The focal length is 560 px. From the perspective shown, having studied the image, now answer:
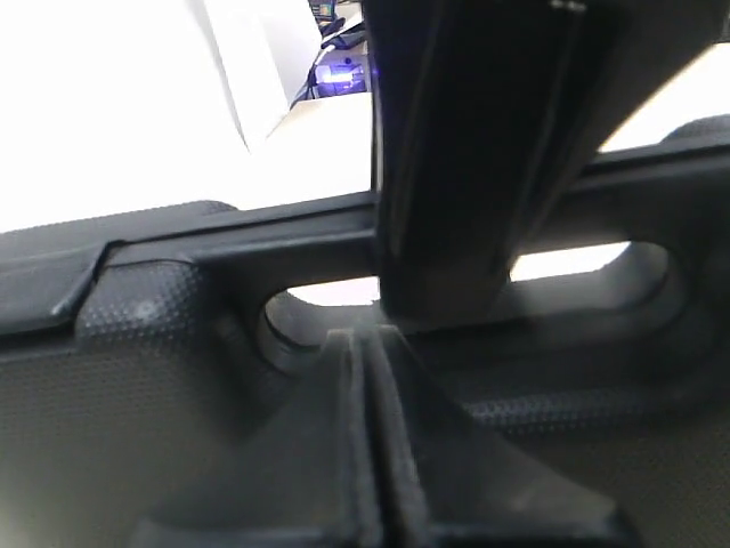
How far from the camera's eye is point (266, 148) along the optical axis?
64.9 centimetres

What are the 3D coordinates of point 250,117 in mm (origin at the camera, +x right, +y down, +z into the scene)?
(-147, -171, 733)

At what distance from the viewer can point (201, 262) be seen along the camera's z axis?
12.6 centimetres

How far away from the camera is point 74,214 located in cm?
50.1

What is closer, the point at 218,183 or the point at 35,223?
the point at 35,223

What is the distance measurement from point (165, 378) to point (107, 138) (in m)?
0.483

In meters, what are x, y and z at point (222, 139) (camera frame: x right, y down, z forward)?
(-0.174, -0.135, 0.700)

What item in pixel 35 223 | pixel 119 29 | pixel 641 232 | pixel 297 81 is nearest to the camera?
pixel 641 232

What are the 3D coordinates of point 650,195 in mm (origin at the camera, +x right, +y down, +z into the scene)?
(58, -11, 114)

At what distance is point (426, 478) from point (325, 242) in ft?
0.224

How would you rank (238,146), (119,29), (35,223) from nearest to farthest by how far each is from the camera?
(35,223), (119,29), (238,146)

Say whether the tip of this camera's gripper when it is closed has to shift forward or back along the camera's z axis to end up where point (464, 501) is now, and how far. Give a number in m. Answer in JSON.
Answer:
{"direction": "back", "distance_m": 0.064}

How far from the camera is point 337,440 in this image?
0.073 meters

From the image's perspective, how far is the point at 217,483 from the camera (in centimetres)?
6.2

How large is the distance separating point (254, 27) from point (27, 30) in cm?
37.5

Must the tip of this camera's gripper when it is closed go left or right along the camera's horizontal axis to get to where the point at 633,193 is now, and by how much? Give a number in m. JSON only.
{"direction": "right", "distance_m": 0.053}

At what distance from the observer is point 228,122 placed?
2.412 feet

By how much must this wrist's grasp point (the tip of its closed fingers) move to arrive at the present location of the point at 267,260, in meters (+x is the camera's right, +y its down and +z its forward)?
(-0.023, -0.029, 0.006)

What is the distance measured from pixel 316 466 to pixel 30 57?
50.9cm

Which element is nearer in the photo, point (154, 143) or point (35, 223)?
point (35, 223)

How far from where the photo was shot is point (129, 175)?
0.564 metres

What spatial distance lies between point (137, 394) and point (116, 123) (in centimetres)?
49.3

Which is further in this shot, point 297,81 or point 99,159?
point 297,81

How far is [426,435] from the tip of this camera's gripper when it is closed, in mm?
46

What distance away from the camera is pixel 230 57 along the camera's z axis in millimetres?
730

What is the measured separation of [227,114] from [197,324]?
65.8 cm

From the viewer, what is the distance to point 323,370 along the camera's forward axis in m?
0.095
